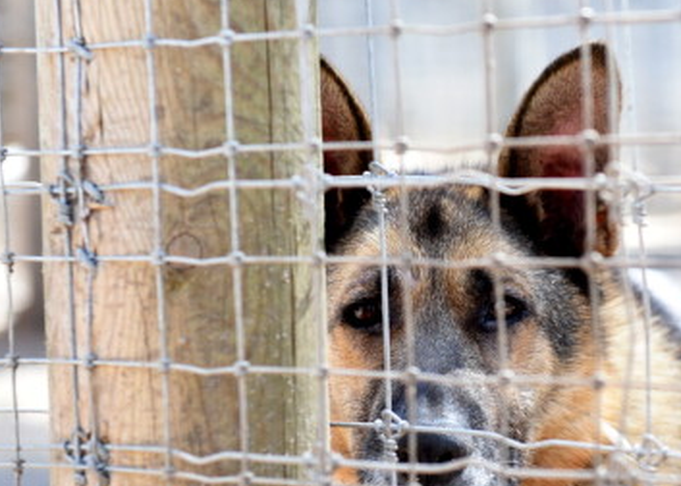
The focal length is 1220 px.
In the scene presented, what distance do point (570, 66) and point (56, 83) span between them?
1.18 m

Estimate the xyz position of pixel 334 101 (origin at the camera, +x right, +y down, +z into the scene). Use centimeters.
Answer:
(-1, -35, 301)

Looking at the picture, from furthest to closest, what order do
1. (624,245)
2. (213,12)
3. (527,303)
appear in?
(527,303) → (624,245) → (213,12)

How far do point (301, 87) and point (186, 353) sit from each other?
1.87ft

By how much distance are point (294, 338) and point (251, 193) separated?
305 mm

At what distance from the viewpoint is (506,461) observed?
3039 millimetres

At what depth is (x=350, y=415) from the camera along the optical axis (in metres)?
3.31

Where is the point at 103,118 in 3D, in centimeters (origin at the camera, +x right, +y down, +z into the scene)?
(-46, -24, 244)

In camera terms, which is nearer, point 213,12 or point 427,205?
point 213,12

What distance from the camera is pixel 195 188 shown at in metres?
2.40

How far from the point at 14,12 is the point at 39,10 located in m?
8.44

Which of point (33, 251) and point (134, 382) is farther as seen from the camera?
point (33, 251)

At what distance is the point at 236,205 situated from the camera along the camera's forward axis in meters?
2.35

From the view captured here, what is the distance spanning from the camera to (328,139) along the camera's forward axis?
3098mm

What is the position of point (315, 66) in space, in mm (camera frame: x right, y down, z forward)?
(-49, -355, 2484)

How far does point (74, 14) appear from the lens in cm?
245

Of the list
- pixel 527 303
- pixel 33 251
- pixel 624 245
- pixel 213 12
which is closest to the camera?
pixel 213 12

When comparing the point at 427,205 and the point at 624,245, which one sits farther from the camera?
the point at 427,205

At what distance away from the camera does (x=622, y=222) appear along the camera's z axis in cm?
214

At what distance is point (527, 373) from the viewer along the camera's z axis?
3.31 metres

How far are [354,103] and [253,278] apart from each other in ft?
2.43

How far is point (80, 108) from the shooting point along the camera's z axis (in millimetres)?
2461

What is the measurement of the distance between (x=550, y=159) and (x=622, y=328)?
686mm
